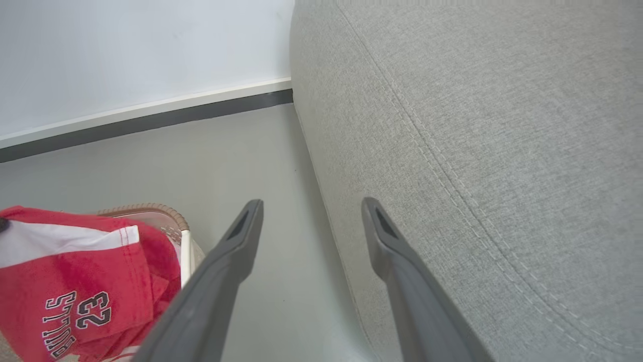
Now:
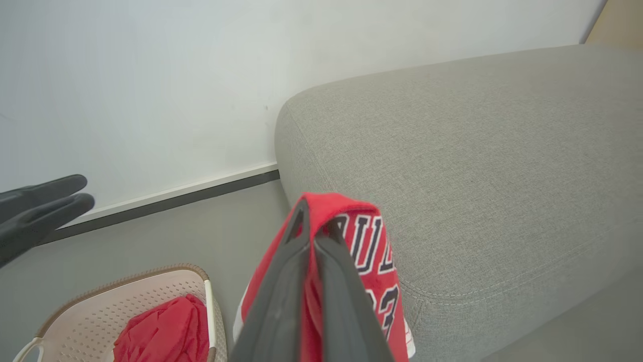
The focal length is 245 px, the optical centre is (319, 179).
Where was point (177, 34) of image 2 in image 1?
out of view
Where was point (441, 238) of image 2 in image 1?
out of view
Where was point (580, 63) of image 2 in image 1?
out of view
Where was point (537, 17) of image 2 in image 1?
out of view
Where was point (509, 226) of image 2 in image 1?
out of view
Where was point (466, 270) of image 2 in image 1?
out of view
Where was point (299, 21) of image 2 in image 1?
out of view
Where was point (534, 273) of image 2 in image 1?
out of view
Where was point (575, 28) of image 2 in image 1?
out of view
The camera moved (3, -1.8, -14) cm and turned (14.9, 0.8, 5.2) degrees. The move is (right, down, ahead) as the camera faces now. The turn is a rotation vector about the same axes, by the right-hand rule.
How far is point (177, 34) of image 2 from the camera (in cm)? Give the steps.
Same point in image 1: out of view, so can't triangulate
Depth ≈ 48.1 cm
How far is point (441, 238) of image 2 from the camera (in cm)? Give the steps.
Same point in image 1: out of view, so can't triangulate
Depth ≈ 22.7 cm
